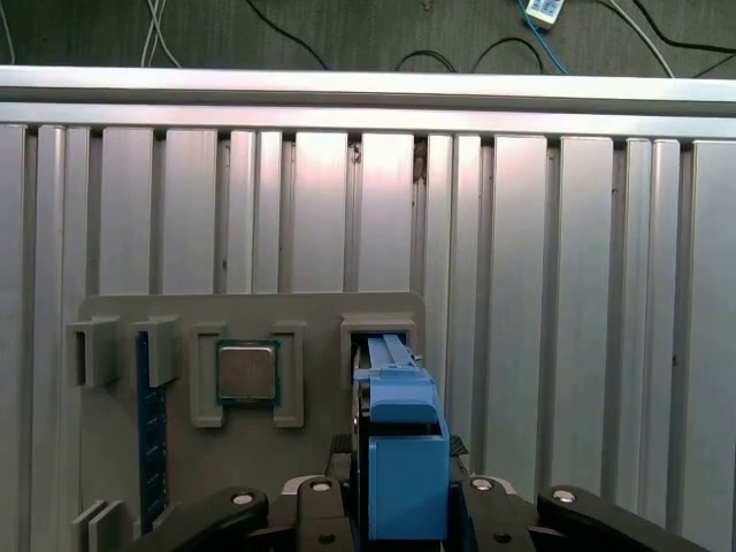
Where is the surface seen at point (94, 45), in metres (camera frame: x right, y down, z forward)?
(-0.681, -0.595, 1.137)

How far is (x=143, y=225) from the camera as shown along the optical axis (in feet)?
0.918

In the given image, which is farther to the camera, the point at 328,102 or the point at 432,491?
the point at 328,102

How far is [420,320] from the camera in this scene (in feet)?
0.889

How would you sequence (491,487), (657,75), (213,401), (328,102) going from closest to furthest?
(491,487)
(213,401)
(328,102)
(657,75)

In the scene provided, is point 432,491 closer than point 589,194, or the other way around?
point 432,491

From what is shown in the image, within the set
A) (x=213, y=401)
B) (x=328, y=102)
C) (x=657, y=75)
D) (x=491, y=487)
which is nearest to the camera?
(x=491, y=487)

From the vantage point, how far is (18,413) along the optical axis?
281 millimetres

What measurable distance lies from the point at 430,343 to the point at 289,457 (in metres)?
0.108

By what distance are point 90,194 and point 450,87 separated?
23.1 cm

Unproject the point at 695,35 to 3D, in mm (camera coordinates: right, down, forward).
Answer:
(810, -604, 1109)

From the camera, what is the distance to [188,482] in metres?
0.271

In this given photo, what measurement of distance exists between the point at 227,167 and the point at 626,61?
3.932ft

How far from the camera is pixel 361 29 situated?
44.02 inches

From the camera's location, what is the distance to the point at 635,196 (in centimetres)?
27.4

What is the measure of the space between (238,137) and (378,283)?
0.406 ft

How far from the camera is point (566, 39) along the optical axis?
1110 millimetres

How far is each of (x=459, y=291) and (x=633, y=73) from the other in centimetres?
115.2

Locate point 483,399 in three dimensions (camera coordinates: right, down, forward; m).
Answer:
(0.072, 0.072, 0.277)

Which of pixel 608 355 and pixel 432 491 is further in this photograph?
pixel 608 355

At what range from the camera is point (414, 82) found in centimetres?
27.4

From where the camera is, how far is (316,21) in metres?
1.120

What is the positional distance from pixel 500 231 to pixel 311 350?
134 mm
